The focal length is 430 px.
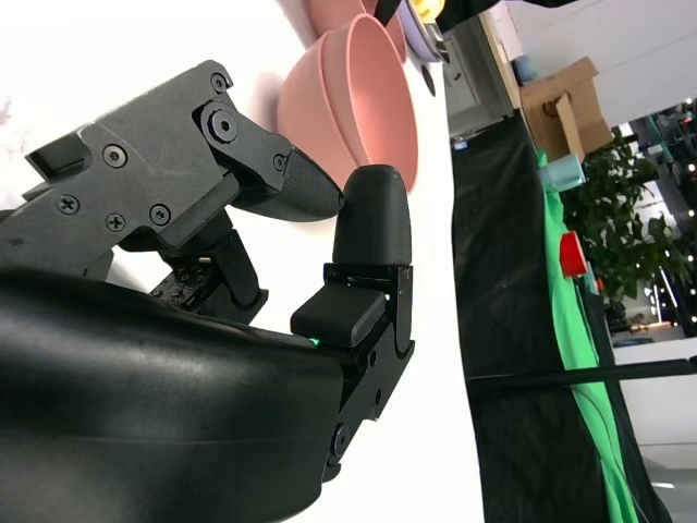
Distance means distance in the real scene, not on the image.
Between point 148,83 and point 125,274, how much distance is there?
0.342ft

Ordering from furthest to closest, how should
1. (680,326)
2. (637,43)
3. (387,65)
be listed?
(680,326), (637,43), (387,65)

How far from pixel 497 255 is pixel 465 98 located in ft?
3.951

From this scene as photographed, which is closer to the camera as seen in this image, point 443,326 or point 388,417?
point 388,417

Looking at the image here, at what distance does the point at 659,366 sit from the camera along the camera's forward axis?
65.2 cm

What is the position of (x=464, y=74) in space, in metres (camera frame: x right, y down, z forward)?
(0.473, -0.792, 1.787)

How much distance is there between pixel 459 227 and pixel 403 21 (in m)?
0.463

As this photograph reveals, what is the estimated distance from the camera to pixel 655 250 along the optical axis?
306.9 cm

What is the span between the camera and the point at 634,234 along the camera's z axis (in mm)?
3174

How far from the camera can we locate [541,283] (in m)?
0.828

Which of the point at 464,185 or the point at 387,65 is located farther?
the point at 464,185

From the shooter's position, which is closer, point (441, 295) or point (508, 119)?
point (441, 295)

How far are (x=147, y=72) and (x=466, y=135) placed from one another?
39.76 inches

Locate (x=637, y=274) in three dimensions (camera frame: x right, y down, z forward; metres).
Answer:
(2.105, 0.074, 3.127)

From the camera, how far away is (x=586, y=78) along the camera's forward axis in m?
1.740

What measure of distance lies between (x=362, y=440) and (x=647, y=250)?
352.1 cm

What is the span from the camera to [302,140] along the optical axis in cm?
27.7

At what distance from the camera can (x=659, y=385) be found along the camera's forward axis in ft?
5.024

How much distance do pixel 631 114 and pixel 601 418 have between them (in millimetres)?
1910

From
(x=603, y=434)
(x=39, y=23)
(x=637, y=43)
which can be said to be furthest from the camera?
(x=637, y=43)

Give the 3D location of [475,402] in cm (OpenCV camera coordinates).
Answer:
(23.7, 26.6, 82.1)

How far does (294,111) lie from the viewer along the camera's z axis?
27.7cm

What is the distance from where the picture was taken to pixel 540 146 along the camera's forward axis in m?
1.840
